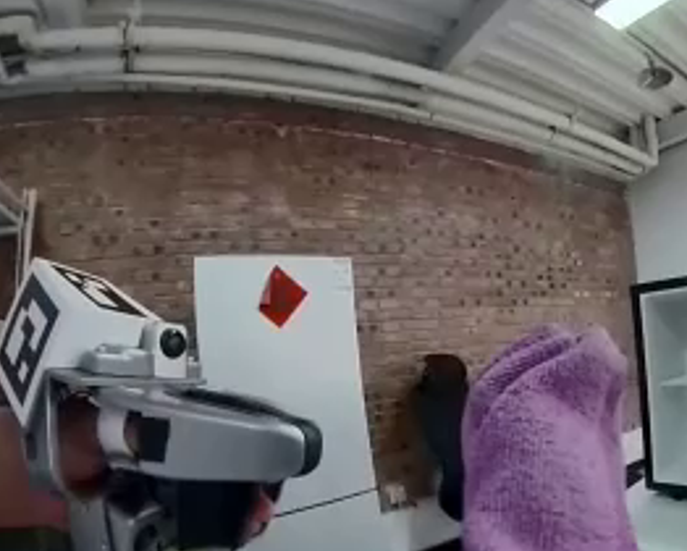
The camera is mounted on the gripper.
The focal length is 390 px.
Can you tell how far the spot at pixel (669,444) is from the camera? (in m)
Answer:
0.566
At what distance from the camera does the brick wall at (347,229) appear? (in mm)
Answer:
1987
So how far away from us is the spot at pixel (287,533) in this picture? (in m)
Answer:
1.113
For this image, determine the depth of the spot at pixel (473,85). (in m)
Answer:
1.847
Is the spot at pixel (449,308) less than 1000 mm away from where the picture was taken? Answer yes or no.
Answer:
no
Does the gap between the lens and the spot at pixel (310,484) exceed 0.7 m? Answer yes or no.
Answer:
yes
